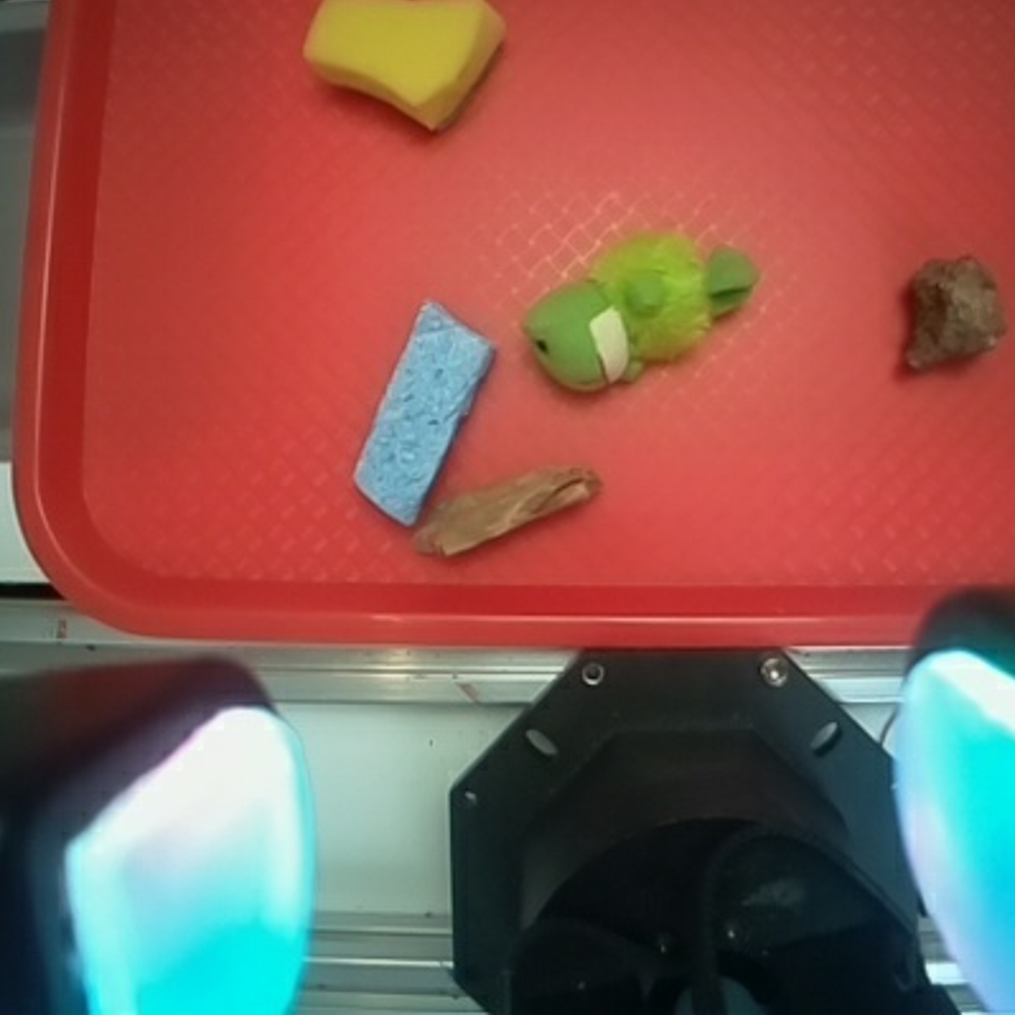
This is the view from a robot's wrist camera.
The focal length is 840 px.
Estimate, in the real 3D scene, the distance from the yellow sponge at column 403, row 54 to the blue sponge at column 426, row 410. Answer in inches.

~4.5 inches

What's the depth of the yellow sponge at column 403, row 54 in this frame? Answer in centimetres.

~26.7 centimetres

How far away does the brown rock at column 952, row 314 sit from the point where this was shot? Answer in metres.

~0.271 metres

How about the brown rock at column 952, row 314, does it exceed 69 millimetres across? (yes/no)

No

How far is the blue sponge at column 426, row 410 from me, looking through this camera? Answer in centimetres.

~26.7 centimetres

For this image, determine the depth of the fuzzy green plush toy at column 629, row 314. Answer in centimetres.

~25.7 centimetres

